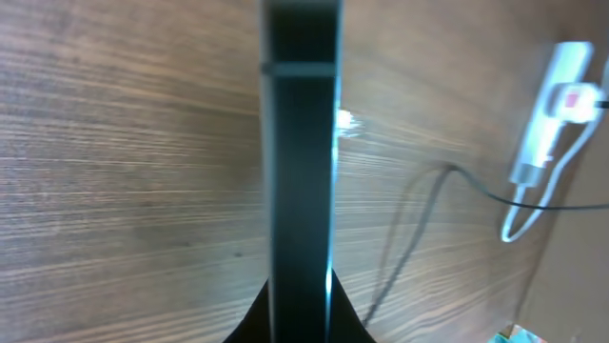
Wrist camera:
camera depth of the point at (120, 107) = 14 cm.
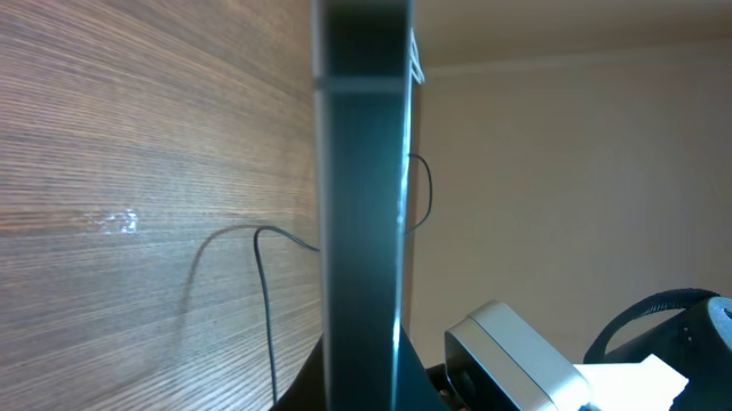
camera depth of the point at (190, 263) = 33 cm.
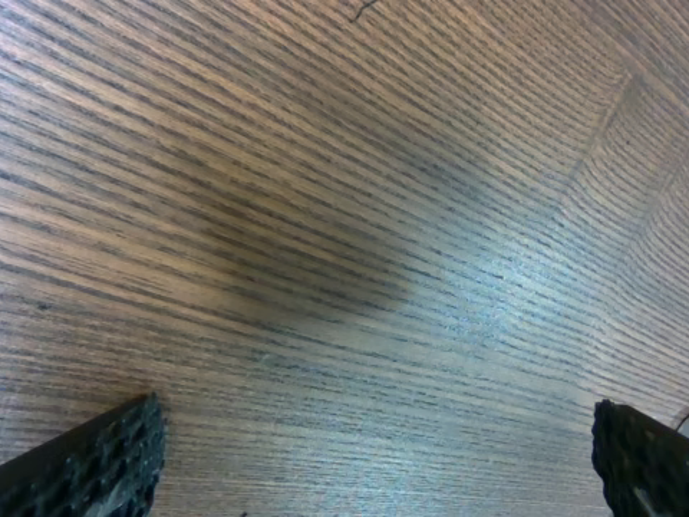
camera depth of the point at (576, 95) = 12 cm.
